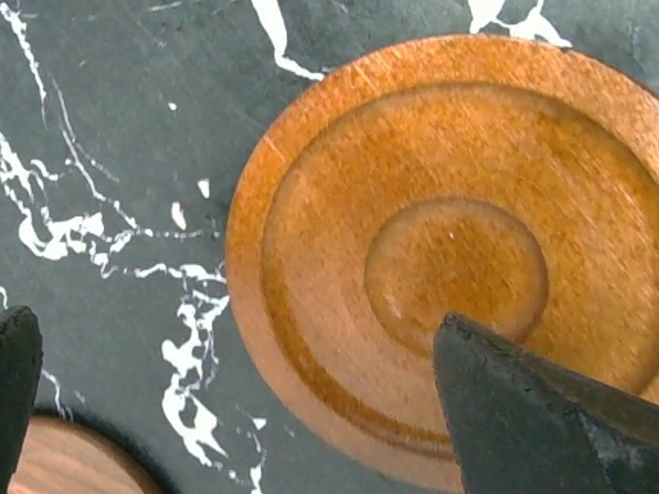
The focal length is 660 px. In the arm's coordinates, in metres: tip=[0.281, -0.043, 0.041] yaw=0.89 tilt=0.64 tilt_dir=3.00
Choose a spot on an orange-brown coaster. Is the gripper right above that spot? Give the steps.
Orange-brown coaster: pixel (479, 182)
Spot straight below the gripper: (262, 288)
Offset right in the picture ≈ 0.048 m
Offset up in the picture ≈ 0.031 m
Picture right, in the arm's axes = (cos(yaw), sin(yaw)) = (cos(0.89), sin(0.89)) = (0.629, 0.777)
Picture up, in the arm's axes = (-sin(yaw), cos(yaw)) = (-0.777, 0.629)
Move = offset right * picture right + offset up * picture up = 0.048 * (0.629, 0.777) + 0.031 * (-0.777, 0.629) = (0.006, 0.057) m
New position = tip + move = (0.281, -0.043) + (0.006, 0.057) = (0.287, 0.014) m
Distance to move = sqrt(0.006^2 + 0.057^2) = 0.057 m
Lined up (within 0.02 m)? 0.057 >= 0.02, so no
